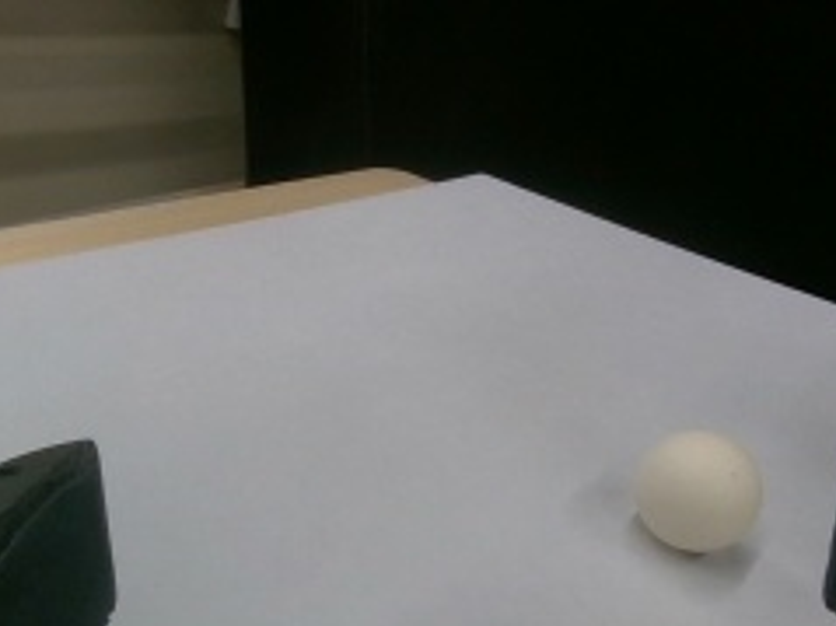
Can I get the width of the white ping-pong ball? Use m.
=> 0.037 metres
